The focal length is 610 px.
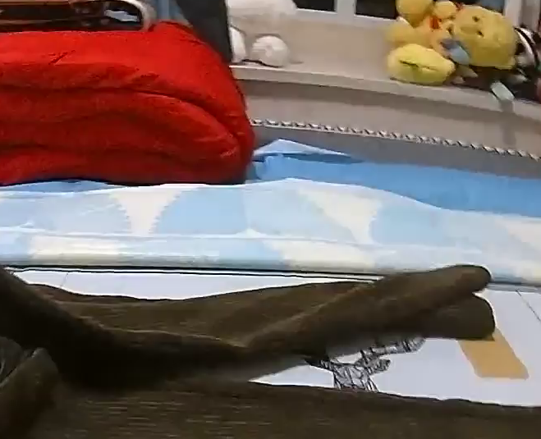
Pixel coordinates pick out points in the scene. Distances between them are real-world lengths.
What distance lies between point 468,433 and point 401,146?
102.1 cm

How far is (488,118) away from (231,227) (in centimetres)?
88.5

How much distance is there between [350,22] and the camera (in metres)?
2.18

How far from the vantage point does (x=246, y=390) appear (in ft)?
1.58

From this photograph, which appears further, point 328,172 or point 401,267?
point 328,172

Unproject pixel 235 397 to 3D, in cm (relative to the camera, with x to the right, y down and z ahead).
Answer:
(-2.8, 14.2, 47.8)

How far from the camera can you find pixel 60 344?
1.429ft

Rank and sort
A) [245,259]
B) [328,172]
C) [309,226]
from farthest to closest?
[328,172]
[309,226]
[245,259]

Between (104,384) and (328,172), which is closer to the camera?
(104,384)

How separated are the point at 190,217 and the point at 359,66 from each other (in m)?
0.89

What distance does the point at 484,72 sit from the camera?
4.916ft

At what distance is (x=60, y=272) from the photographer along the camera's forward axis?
27.18 inches

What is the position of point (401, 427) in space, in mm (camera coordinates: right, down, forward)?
(107, 160, 459)

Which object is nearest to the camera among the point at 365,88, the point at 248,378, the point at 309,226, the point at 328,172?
the point at 248,378

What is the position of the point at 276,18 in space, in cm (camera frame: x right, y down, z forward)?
(2.1, -49.1, 143.8)

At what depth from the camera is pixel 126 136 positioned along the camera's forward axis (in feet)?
2.98

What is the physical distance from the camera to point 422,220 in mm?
944

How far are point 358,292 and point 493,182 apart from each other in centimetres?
78.1

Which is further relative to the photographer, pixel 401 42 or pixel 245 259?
pixel 401 42

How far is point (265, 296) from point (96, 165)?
452mm

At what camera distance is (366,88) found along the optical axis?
1425mm

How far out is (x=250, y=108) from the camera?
56.70 inches

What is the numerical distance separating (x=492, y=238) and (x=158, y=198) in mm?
512
